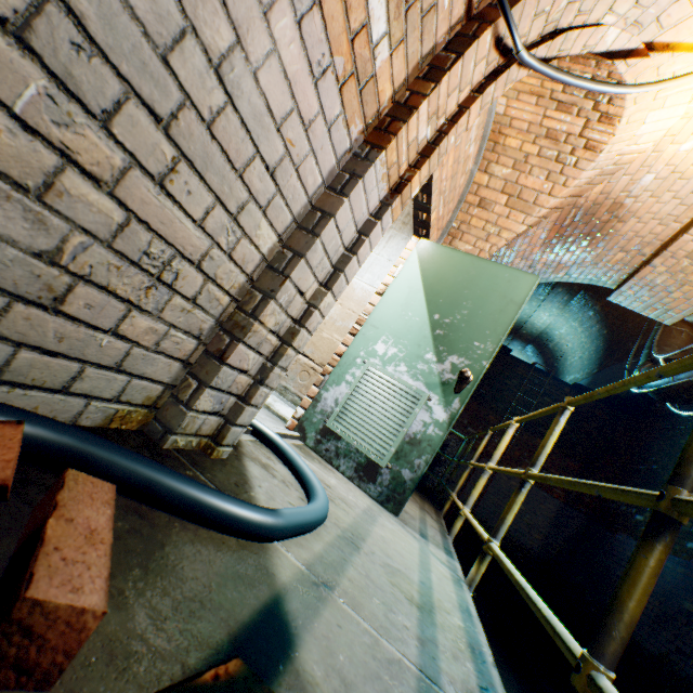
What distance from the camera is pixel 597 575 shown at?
21.1 ft

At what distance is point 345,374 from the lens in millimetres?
2971

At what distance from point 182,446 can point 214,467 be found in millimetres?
140

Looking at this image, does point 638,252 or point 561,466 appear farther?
point 561,466

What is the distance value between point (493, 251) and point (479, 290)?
0.96 metres

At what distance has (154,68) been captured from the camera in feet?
2.27

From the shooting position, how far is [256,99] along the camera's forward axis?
0.91 m

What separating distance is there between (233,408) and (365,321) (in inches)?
75.4

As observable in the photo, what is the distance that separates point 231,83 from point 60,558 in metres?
0.99

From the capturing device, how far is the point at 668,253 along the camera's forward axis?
378 cm

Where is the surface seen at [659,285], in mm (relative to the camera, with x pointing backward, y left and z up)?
(-4203, -3803, 742)

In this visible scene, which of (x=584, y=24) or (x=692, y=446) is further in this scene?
(x=584, y=24)

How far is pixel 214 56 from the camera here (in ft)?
2.53

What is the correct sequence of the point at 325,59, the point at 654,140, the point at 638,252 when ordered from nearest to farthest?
the point at 325,59 < the point at 654,140 < the point at 638,252

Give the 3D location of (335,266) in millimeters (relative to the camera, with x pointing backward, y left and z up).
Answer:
(-1484, 49, 341)

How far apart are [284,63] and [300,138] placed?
204 millimetres

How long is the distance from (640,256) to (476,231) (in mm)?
2260

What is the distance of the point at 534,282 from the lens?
106 inches

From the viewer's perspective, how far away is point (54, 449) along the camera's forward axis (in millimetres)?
714

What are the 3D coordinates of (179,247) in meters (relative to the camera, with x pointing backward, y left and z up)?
(-0.95, 0.46, 0.27)

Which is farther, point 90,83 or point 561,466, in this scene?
point 561,466

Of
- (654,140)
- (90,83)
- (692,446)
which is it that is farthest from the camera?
(654,140)

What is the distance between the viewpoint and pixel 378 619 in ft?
3.30
